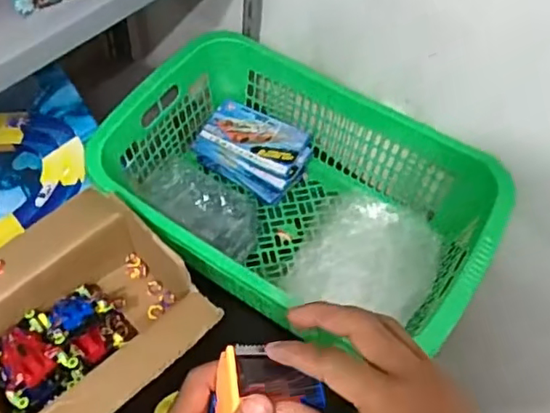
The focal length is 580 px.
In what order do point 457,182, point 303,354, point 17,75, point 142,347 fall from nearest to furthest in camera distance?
1. point 303,354
2. point 17,75
3. point 142,347
4. point 457,182

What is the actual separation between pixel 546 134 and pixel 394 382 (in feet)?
2.312

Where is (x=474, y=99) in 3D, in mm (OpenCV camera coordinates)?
(321, -172, 955)

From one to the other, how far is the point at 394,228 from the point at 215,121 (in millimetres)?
358

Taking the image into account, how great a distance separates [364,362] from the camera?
1.072 ft

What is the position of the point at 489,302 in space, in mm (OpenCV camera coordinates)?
(420, 189, 1161)

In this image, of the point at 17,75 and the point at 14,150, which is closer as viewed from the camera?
the point at 17,75

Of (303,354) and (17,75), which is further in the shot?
(17,75)

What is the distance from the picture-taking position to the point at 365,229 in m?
0.929

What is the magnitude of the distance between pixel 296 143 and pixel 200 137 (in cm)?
16.5

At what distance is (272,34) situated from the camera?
1013 millimetres

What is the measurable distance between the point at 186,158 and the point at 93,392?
46.6 cm

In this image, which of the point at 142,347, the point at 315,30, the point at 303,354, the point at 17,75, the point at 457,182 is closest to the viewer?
the point at 303,354

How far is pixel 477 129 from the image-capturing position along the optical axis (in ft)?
3.199

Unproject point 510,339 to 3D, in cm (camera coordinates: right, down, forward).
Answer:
(46.3, 26.2, 116.7)

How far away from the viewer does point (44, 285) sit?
32.64 inches

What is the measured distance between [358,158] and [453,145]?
210mm

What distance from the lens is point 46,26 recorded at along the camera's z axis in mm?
668

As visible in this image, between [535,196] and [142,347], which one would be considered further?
[535,196]

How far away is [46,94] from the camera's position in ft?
3.068

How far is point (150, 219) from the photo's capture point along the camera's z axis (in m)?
0.750

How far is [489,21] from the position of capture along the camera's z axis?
0.870 metres

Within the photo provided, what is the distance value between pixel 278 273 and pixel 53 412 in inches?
15.24
